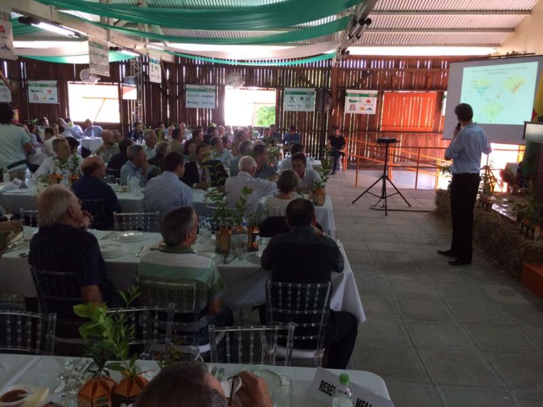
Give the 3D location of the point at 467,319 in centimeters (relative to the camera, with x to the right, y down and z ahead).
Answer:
(182, 108, 412)

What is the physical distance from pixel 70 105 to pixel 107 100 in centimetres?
141

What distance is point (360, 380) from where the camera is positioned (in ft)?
6.19

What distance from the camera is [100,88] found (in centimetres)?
1616

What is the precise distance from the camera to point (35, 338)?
3031 mm

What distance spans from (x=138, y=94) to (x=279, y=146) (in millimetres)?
7123

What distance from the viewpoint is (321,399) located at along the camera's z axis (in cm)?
174

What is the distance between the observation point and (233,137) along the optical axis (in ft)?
41.7

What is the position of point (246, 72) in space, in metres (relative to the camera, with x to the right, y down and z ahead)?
(-0.89, -4.61, 15.55)

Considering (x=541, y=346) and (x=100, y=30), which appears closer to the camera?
(x=541, y=346)

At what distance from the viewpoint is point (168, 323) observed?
224 cm

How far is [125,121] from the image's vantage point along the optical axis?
53.2ft

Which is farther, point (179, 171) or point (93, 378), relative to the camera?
point (179, 171)

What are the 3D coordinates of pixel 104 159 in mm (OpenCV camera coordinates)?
(-2953, -788, 7852)

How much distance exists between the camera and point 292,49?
36.7ft

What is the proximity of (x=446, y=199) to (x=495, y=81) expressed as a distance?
2.58 m

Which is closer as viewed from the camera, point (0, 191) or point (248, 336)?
point (248, 336)

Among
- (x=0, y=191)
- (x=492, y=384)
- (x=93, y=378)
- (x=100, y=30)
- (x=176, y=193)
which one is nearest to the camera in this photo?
(x=93, y=378)

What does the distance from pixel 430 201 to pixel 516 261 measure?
13.7 ft

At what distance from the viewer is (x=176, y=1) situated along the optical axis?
9227 millimetres

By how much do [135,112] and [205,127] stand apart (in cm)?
255

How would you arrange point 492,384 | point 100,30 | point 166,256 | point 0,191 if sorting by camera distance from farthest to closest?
1. point 100,30
2. point 0,191
3. point 492,384
4. point 166,256

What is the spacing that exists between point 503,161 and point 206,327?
11.6m
